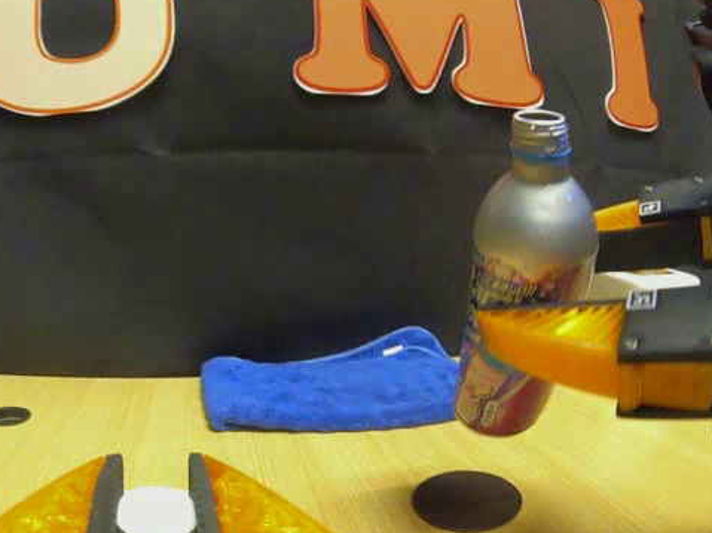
distance camera the bottle near [532, 216]
Give it in millimeters. Tell me briefly. Answer: Around 239 mm.
If I'm looking through this camera, how far away is the surface at [85, 324]? Give it in millimeters. Tell me briefly. Answer: Estimated at 565 mm.
Need depth of the surface at [339, 398] from the camera. Give it in millimeters. Tell me briefly. Answer: About 529 mm.
Depth to the surface at [9, 9], please. Give it in millimeters. Tell me briefly. Answer: Its depth is about 417 mm.
What's the z-distance of the surface at [519, 481] from the camera? Give it in millimeters. Tell me briefly. Answer: 398 mm or so.
Is distance camera to the coaster near [467, 499] smaller than 200 mm? Write 1 for yes and 0 for no. Answer: 0
